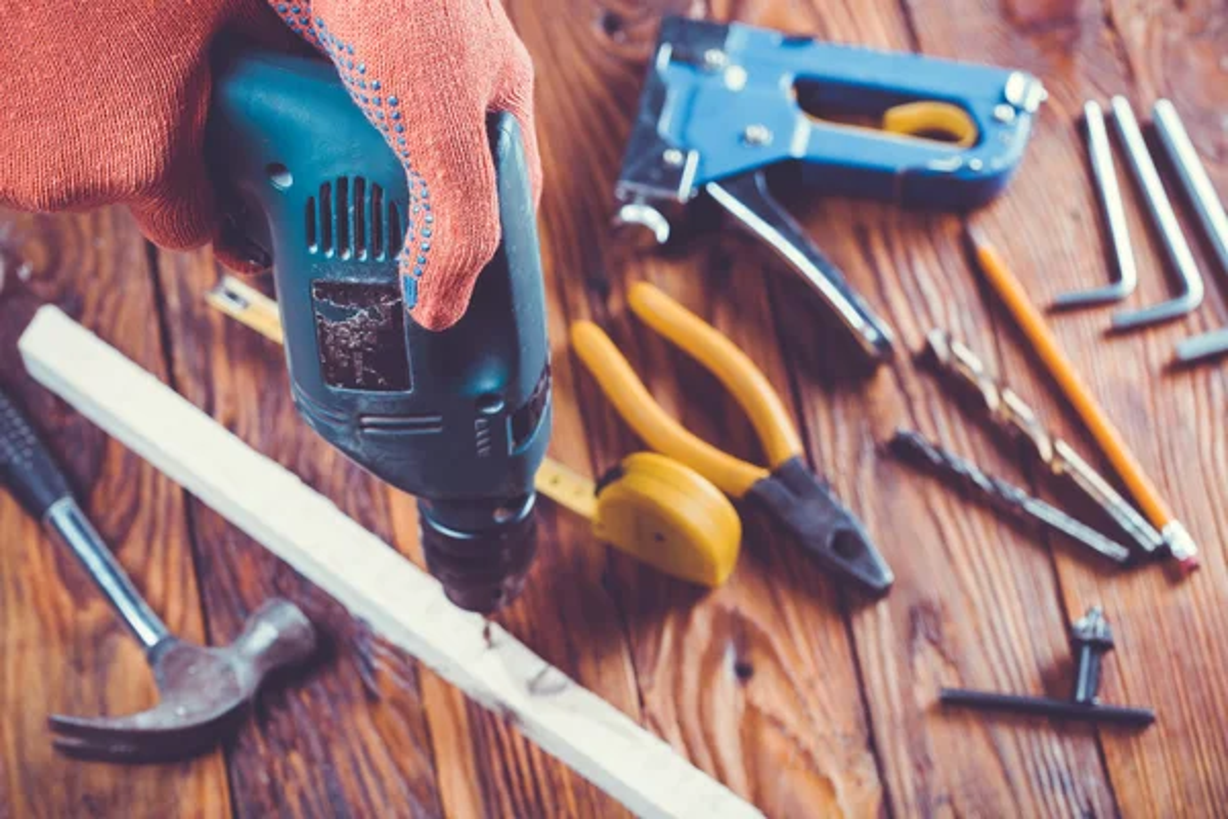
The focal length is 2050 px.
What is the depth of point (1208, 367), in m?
0.857
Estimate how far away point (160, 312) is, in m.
0.887
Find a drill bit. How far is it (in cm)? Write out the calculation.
Location: (1001, 494)
Edge pixels: (893, 439), (1128, 559)
Span in pixels = sqrt((1128 - 893)^2 + (559 - 439)^2) = 264 px
Actual span ≈ 10.7 cm
Depth = focal length * actual span / span in pixels = 2050 * 10.7 / 264 = 83.1 cm
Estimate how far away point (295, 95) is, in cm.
63.6
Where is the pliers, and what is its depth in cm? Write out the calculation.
Location: (723, 467)
Edge pixels: (576, 324), (887, 586)
Span in pixels = sqrt((887 - 576)^2 + (586 - 324)^2) = 407 px
Actual span ≈ 16.2 cm
Depth = focal length * actual span / span in pixels = 2050 * 16.2 / 407 = 81.6 cm
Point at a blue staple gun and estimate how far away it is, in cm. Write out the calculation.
Location: (817, 132)
Edge pixels: (633, 136), (1026, 140)
Span in pixels = sqrt((1026 - 633)^2 + (140 - 136)^2) = 393 px
Actual span ≈ 16.8 cm
Depth = focal length * actual span / span in pixels = 2050 * 16.8 / 393 = 87.6 cm
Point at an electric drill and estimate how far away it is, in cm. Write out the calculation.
Location: (363, 318)
Edge pixels: (248, 48), (522, 584)
Span in pixels = sqrt((522 - 248)^2 + (584 - 48)^2) = 602 px
Actual span ≈ 19.4 cm
Depth = focal length * actual span / span in pixels = 2050 * 19.4 / 602 = 66.1 cm
